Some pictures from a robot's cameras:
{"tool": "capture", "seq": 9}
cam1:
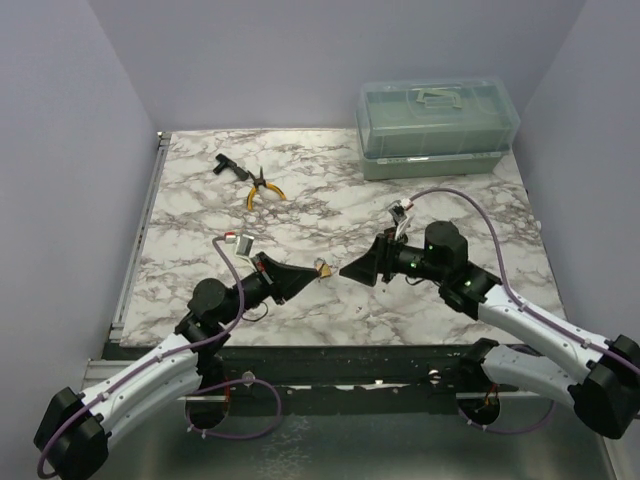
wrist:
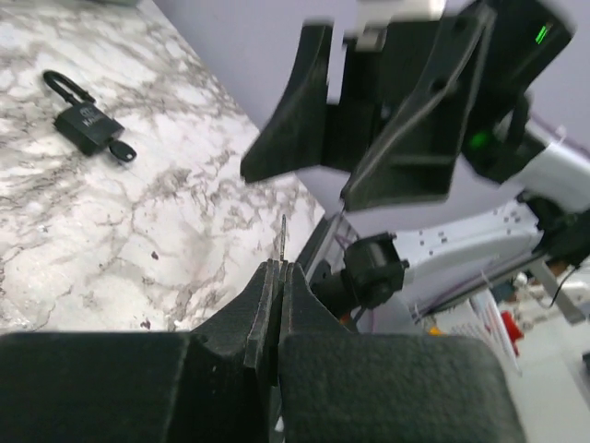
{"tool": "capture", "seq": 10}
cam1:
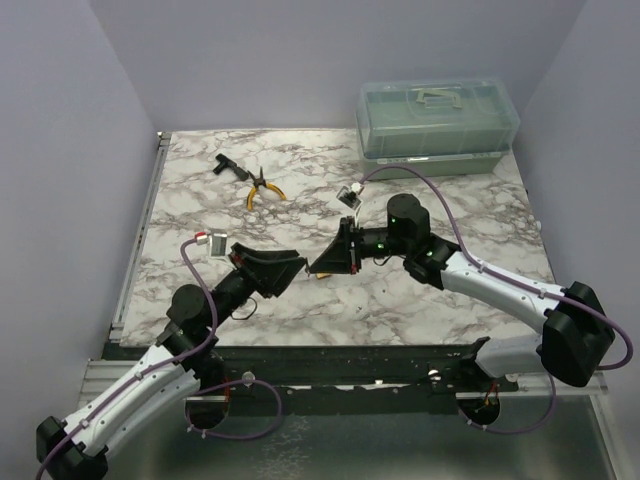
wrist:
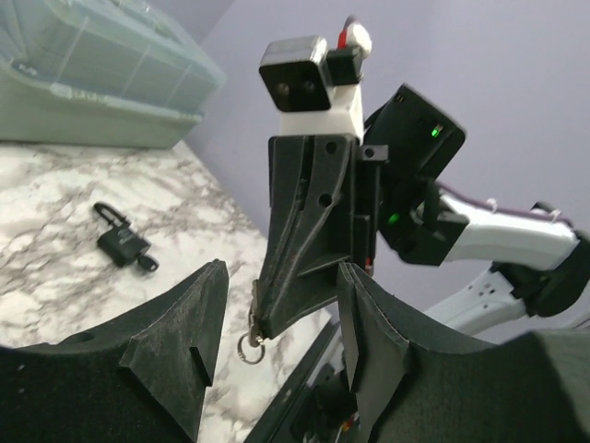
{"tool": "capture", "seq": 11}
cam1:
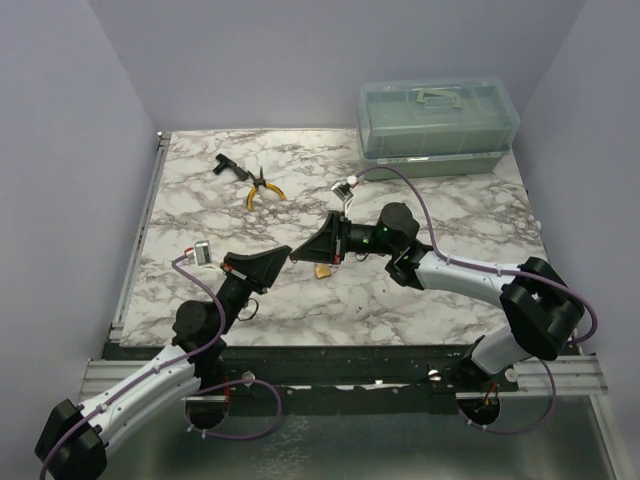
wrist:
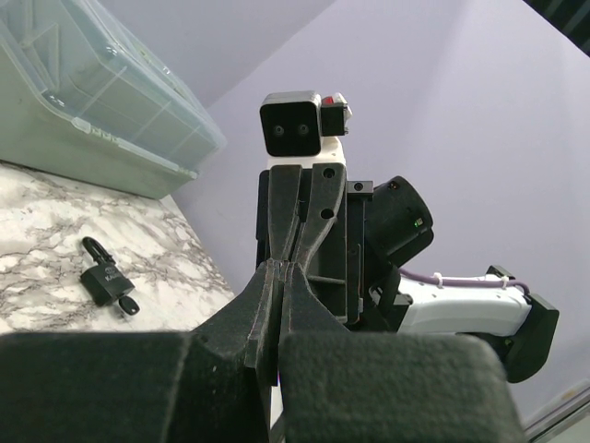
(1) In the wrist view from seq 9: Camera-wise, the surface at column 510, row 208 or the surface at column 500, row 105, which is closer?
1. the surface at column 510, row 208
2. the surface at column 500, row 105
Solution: 2
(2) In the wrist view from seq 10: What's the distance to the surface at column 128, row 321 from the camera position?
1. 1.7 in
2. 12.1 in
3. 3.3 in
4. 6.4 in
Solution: 3
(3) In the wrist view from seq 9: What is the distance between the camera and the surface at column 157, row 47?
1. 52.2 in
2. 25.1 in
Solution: 2
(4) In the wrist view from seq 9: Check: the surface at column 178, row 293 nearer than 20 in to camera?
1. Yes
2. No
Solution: 1
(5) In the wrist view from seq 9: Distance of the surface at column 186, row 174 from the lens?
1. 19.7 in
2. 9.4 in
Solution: 1
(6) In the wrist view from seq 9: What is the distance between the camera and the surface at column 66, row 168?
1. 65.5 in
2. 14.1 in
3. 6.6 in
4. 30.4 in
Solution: 2
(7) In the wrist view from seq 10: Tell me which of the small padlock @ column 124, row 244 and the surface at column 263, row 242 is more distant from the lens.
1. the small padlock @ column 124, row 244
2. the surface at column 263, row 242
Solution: 2
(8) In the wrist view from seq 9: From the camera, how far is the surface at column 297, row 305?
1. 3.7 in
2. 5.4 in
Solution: 1
